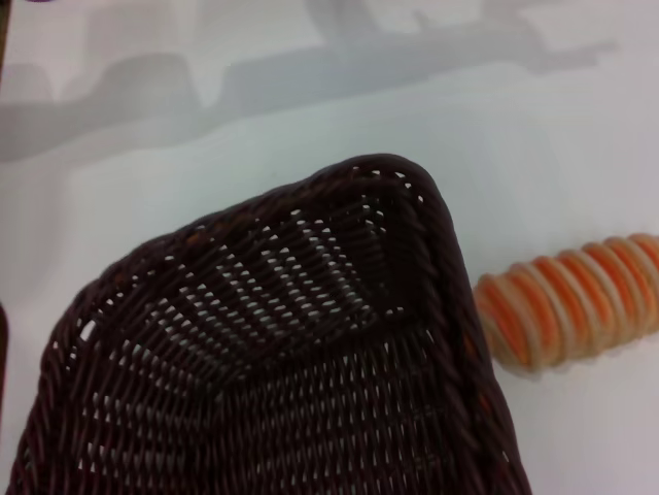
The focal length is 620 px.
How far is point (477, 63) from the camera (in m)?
0.480
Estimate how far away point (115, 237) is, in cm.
40.3
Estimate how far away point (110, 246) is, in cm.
40.0
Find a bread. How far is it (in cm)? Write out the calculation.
Pixel: (566, 299)
Edge pixels: (562, 251), (591, 357)
Span in the image = sqrt((591 - 562)**2 + (357 - 251)**2) = 110 px
Physical span ~ 6.0 cm
Depth = focal length * physical span / span in the image = 620 * 6.0 / 110 = 33.8 cm
